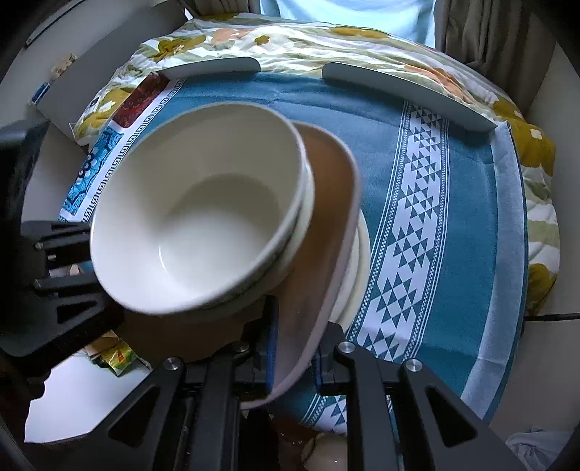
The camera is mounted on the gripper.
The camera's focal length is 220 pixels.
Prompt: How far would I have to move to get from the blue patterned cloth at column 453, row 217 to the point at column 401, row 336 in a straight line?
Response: 13.1 cm.

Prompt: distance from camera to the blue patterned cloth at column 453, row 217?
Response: 18.4 cm.

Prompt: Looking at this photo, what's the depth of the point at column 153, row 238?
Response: 11.8 cm.

